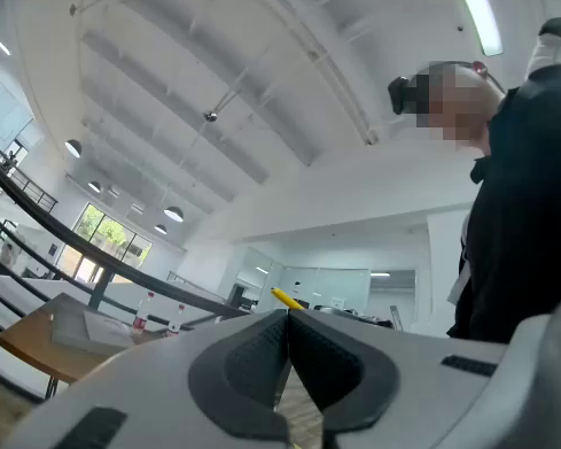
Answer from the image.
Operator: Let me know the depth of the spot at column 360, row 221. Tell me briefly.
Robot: Close to 179 centimeters.
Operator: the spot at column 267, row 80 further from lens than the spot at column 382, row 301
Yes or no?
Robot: No.
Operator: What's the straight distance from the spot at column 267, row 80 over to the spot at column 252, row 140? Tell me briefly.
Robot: About 131 centimeters apart.
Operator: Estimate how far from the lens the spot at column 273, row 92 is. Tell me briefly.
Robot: About 225 centimeters.
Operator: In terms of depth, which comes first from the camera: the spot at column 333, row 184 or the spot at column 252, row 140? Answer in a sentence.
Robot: The spot at column 333, row 184 is nearer the lens.
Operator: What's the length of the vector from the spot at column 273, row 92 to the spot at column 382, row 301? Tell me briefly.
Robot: Close to 445 centimeters.
